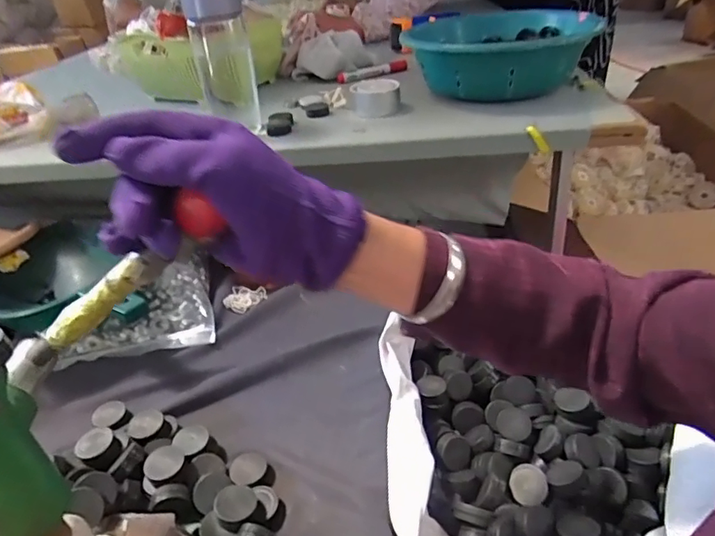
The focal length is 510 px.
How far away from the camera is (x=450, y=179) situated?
695 millimetres

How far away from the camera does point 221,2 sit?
1.927ft

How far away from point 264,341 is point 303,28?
596mm

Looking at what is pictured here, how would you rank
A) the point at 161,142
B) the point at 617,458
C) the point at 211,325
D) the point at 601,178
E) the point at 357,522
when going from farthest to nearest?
the point at 601,178
the point at 211,325
the point at 617,458
the point at 357,522
the point at 161,142

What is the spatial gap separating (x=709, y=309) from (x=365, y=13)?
1.05 meters

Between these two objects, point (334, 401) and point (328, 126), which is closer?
point (334, 401)

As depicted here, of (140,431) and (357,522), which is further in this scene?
(140,431)

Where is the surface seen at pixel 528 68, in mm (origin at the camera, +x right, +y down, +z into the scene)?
(206, -240, 614)

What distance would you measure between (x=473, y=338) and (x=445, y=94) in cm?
45.5

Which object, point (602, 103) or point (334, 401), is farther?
point (602, 103)

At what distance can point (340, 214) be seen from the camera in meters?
0.28

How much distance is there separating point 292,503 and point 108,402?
9.24 inches

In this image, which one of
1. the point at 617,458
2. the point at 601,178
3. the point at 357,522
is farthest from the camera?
the point at 601,178

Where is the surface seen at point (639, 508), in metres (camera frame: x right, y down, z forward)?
(0.244, 0.208, 0.449)

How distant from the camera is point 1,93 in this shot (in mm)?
855

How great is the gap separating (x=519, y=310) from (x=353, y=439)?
0.782 ft

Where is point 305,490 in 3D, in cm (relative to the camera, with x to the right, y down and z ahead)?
(-4.5, 19.2, 44.6)

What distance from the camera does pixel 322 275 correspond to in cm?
29.8

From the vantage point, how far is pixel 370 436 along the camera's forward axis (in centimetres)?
48.5

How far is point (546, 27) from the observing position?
2.475 ft

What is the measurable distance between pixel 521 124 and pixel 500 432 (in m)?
0.34

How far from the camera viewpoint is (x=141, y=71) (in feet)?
2.77

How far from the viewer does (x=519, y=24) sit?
75.7cm
